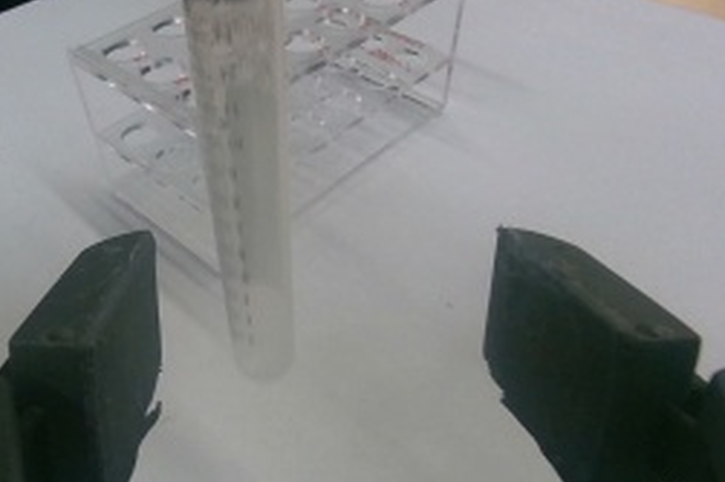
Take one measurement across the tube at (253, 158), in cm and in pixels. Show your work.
Real size ≈ 1.5 cm
Edges: (204, 162), (285, 157)
Apparent size = √((285 − 204)² + (162 − 157)²) = 81 px
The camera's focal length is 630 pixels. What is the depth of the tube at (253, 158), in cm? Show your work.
Depth = focal length × real size / apparent size = 630 × 1.5 / 81 = 11.7 cm
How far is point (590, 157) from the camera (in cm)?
29.2
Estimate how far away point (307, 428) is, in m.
0.210
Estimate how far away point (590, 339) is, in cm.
7.9
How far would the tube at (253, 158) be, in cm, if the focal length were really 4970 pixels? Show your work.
Depth = focal length × real size / apparent size = 4970 × 1.5 / 81 = 92.0 cm
